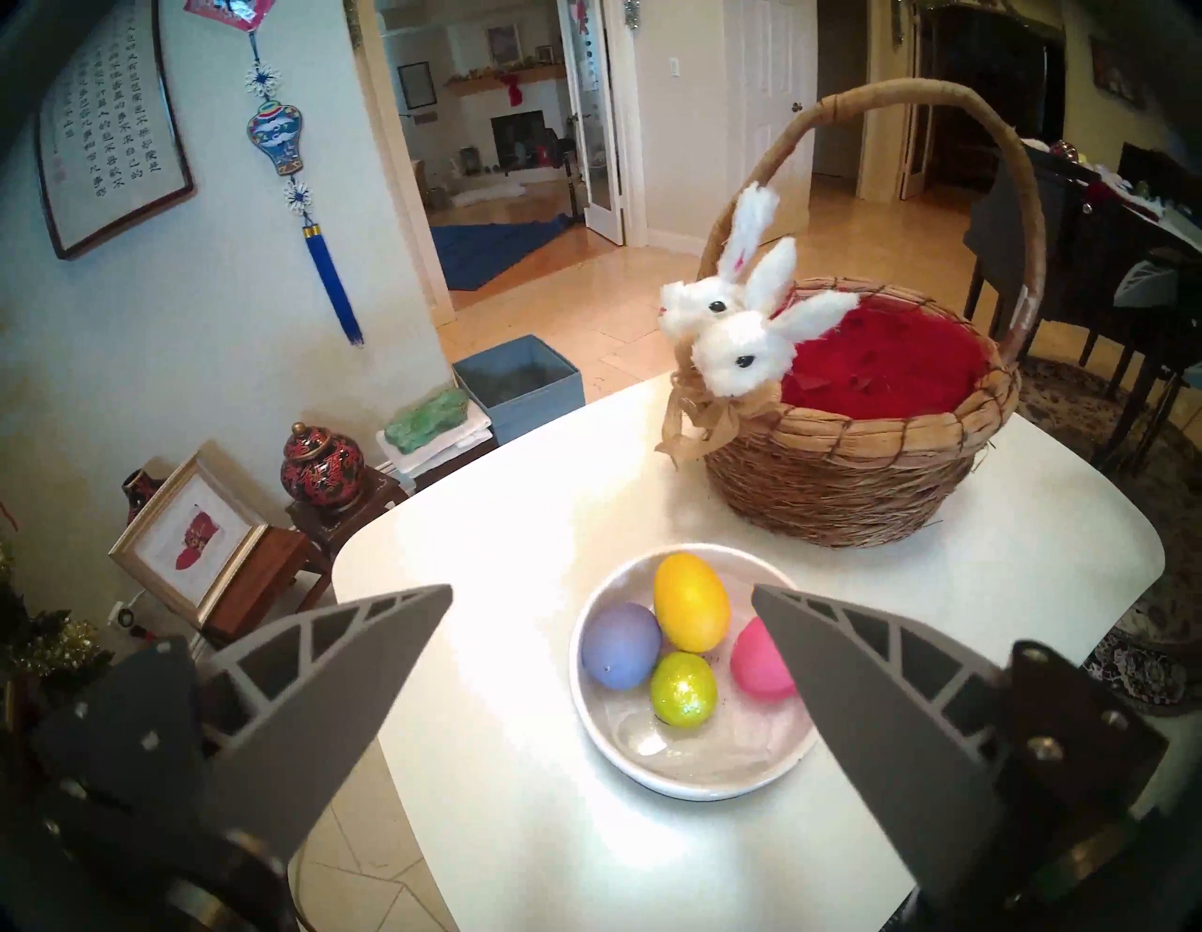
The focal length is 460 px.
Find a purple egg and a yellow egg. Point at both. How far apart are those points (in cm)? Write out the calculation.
Purple egg: pixel (620, 645), depth ≈ 23.0 cm
Yellow egg: pixel (690, 597), depth ≈ 23.9 cm
Difference across the image ≈ 4.4 cm
Depth difference = 23.9 - 23.0 = 0.9 cm
Straight-line distance = √(difference across the image² + depth difference²) = √(4.4² + 0.9²) = 4.5 cm
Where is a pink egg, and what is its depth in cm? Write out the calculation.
Pixel: (757, 668)
Edges: (739, 634), (775, 702)
Size in pixels = √((775 - 739)² + (702 - 634)²) = 77 px
Real size ≈ 3.8 cm
Distance = focal length × real size / size in pixels = 460 × 3.8 / 77 = 22.7 cm
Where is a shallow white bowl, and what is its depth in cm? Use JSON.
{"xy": [749, 742], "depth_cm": 22.1}
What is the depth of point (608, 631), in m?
0.237
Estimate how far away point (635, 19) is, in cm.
237.2
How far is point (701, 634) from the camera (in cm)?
23.3
